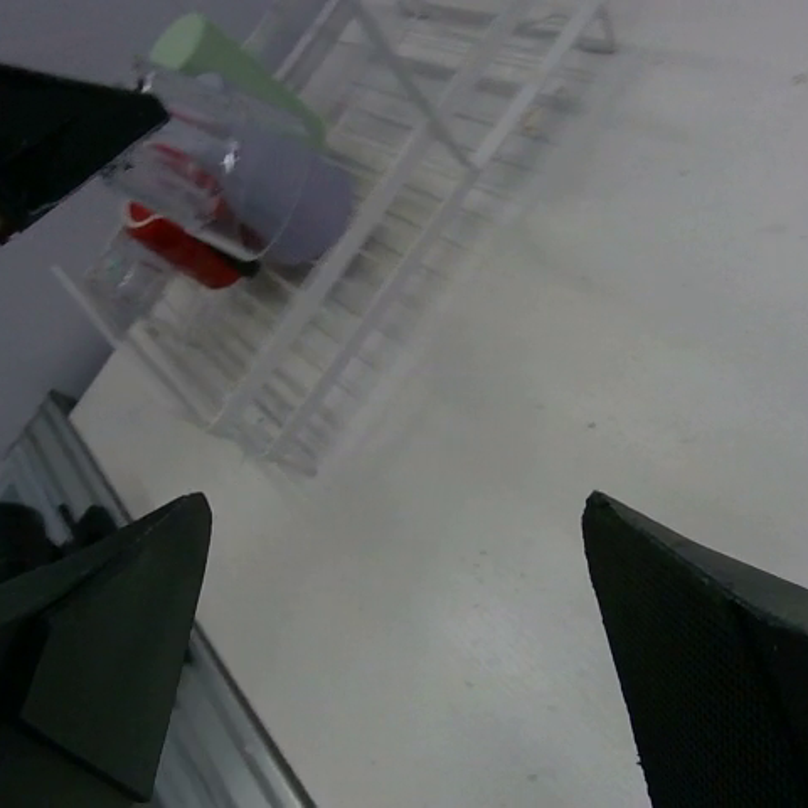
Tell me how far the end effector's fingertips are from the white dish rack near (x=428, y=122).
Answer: 31.2 cm
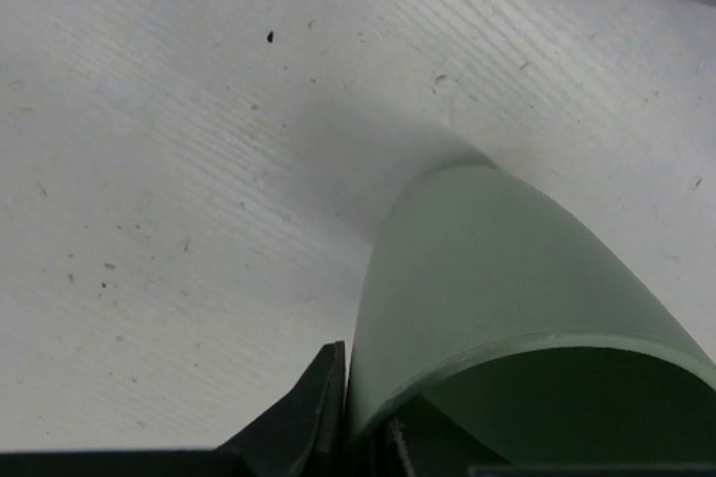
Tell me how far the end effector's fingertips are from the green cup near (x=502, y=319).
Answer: 5.9 cm
